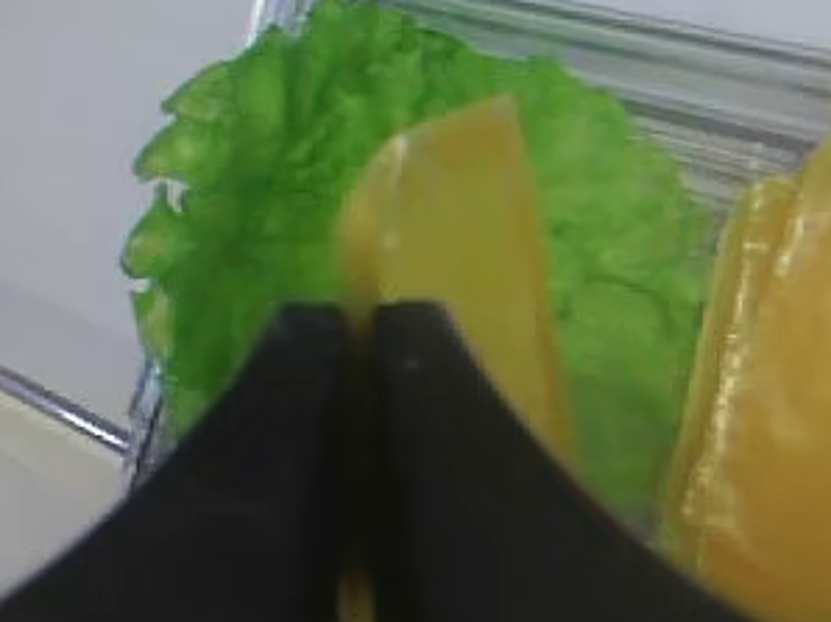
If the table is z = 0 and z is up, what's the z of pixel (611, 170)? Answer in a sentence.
Its height is 3.5 centimeters.
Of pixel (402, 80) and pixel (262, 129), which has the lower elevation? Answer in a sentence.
It's pixel (402, 80).
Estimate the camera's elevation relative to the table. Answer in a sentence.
The camera is at 31.7 centimeters.
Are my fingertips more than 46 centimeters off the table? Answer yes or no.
No
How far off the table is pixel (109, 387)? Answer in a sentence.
Its height is 0.0 centimeters.
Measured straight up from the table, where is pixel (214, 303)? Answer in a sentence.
It's 7.9 centimeters up.
